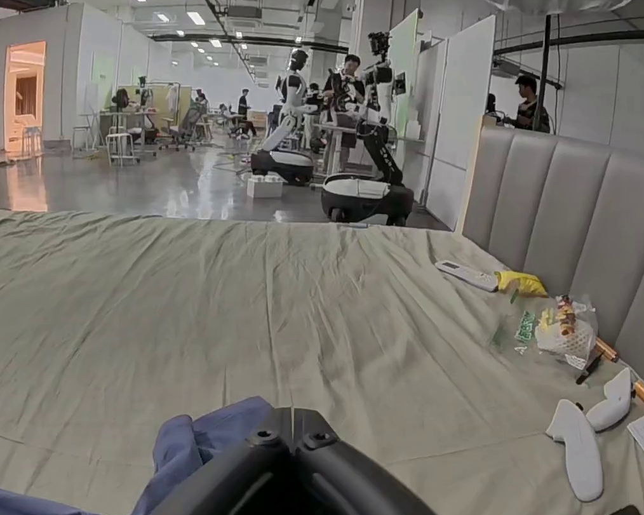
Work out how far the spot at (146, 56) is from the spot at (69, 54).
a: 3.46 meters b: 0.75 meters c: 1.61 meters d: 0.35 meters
c
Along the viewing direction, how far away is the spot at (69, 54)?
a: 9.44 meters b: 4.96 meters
b
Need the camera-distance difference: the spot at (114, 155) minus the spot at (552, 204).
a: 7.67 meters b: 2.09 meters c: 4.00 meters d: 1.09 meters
c
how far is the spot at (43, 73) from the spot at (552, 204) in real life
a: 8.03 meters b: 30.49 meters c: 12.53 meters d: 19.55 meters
a
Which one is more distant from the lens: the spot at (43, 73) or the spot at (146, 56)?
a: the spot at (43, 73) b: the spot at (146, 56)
b
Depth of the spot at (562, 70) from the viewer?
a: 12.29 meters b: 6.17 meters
b
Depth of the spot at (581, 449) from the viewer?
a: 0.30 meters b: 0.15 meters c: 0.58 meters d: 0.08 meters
a
